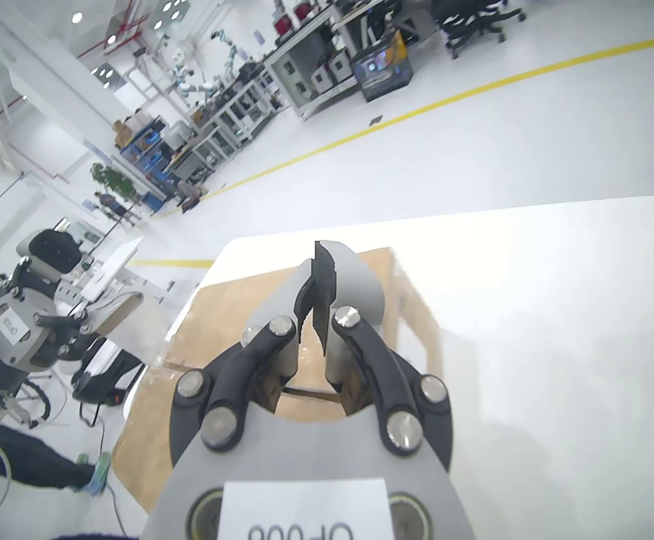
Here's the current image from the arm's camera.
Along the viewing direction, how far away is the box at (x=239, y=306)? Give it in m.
roughly 0.29 m
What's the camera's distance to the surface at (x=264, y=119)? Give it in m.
roughly 4.50 m
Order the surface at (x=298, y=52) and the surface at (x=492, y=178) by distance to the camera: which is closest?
the surface at (x=492, y=178)
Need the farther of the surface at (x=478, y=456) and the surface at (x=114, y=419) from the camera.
the surface at (x=114, y=419)
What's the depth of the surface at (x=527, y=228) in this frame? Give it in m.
roughly 0.30 m
